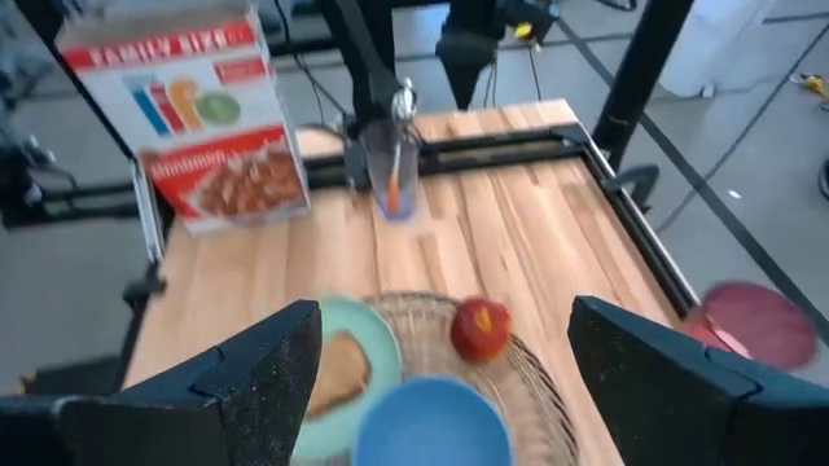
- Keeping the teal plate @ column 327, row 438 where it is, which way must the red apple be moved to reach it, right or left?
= left
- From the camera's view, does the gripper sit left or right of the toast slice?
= right
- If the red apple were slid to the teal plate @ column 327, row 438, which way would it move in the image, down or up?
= down
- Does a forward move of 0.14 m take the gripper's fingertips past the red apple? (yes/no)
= No.
